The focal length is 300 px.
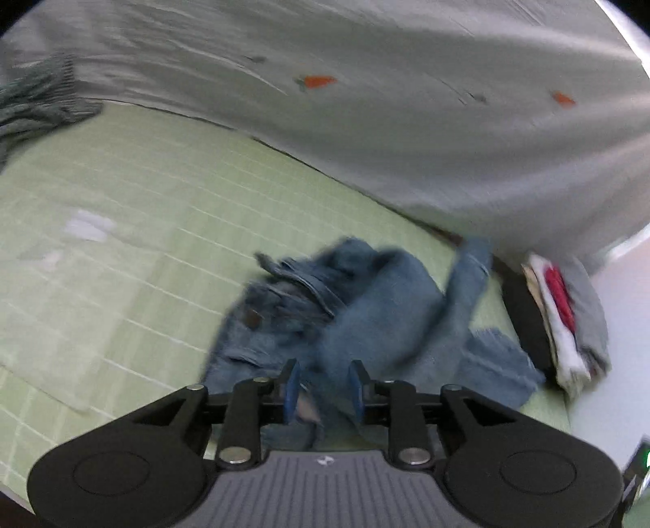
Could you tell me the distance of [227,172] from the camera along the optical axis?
1.353ft

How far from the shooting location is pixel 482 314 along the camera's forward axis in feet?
1.782

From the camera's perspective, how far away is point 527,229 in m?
0.533

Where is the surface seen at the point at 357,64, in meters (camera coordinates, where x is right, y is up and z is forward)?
(0.057, 0.397, 0.418)

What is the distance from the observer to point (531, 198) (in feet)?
1.588

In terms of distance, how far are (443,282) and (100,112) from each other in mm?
709

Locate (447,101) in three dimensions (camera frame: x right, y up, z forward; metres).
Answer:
(0.211, 0.328, 0.416)

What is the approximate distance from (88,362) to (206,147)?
0.378m

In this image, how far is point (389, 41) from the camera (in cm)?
37.4

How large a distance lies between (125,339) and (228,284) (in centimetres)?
12.4

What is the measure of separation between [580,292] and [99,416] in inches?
32.03

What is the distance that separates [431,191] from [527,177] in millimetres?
203

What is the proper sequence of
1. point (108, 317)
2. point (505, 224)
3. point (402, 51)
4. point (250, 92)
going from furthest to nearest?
point (505, 224) → point (250, 92) → point (402, 51) → point (108, 317)

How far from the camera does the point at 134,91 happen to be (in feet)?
1.378

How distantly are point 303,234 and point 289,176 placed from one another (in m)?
0.141

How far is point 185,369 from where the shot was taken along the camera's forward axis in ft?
0.762

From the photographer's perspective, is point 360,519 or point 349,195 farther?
point 349,195

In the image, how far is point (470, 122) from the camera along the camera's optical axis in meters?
0.425

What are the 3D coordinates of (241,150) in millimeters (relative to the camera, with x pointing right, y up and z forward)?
(-144, 243, 465)

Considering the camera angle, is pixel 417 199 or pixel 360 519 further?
pixel 417 199

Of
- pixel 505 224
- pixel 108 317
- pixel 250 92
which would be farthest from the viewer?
pixel 505 224

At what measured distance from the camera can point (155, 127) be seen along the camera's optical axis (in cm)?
39.6

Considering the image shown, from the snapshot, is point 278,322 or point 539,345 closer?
point 278,322
